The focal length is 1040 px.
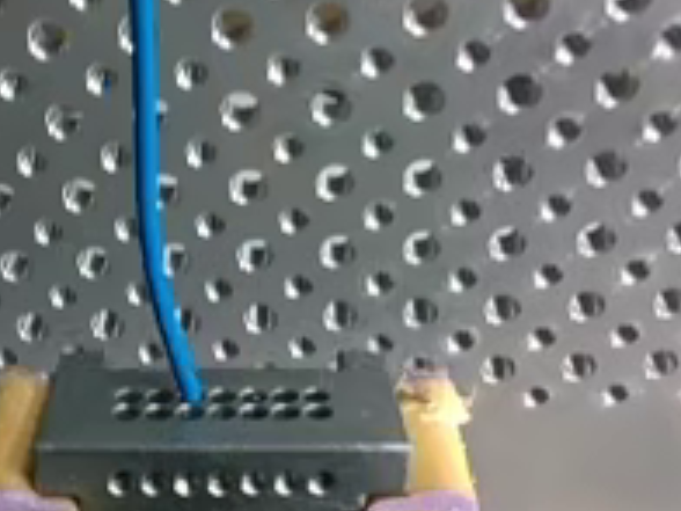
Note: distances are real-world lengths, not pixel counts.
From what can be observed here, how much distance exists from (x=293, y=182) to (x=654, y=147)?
0.262 feet

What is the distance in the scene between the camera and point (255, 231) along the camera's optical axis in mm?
253

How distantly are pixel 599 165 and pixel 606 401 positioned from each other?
2.86 inches

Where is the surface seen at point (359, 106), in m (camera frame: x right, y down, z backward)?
(0.004, -0.033, -0.234)

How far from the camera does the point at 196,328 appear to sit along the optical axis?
0.272 metres

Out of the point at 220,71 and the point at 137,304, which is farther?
the point at 137,304

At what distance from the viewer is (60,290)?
26.5 cm

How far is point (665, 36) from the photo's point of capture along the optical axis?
229 millimetres

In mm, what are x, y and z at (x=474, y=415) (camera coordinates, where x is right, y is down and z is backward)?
(36, 43, -290)

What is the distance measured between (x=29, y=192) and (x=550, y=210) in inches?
4.86

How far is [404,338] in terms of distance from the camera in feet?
0.899

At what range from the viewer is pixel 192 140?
23.7 centimetres

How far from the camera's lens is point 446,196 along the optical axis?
249 mm

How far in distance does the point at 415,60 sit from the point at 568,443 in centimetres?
12.4

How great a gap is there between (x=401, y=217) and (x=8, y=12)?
0.101 meters

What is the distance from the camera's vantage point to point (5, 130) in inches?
9.13

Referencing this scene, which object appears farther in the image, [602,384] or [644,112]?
[602,384]

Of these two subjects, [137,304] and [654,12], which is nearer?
[654,12]

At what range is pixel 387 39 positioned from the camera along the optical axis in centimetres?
22.4

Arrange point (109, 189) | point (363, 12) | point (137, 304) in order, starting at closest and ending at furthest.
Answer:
point (363, 12), point (109, 189), point (137, 304)

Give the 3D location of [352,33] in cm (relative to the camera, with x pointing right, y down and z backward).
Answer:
(0.2, -4.7, -22.3)

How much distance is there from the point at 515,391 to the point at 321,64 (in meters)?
0.108

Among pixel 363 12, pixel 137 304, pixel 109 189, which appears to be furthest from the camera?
pixel 137 304
